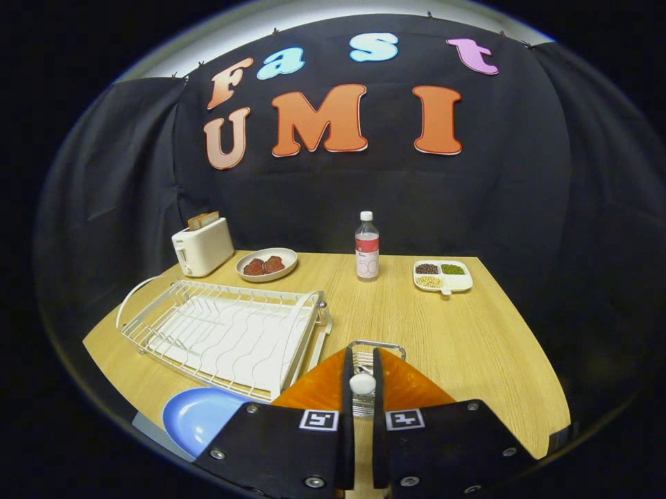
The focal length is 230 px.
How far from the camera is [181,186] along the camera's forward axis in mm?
868

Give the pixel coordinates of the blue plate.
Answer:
(198, 416)

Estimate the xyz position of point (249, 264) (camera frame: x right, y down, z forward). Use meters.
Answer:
(-0.255, 0.049, 0.657)

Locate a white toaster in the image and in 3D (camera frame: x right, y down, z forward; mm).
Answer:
(202, 246), at (-396, -15, 605)

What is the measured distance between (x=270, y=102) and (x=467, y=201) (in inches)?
30.78

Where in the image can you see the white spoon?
(362,383)

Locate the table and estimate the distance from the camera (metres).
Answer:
[465,333], 0.328 metres

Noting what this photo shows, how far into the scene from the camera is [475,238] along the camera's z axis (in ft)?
2.058

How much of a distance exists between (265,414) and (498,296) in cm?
51.7

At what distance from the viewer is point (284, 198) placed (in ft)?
2.526

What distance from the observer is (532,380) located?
18.3 centimetres

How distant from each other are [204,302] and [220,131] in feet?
2.502

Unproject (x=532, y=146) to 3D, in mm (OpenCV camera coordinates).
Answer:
(611, -396, 432)

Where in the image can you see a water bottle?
(366, 246)

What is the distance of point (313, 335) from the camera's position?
0.379 metres

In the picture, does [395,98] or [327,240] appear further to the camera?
[327,240]

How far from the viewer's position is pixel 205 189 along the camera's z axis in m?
0.868

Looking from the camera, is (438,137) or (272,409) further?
(438,137)

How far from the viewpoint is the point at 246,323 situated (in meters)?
0.413

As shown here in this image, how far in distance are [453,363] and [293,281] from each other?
43.1 centimetres

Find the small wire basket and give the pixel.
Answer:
[389, 345]

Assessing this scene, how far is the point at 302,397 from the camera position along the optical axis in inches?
3.16

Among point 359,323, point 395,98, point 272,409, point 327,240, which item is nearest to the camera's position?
point 272,409
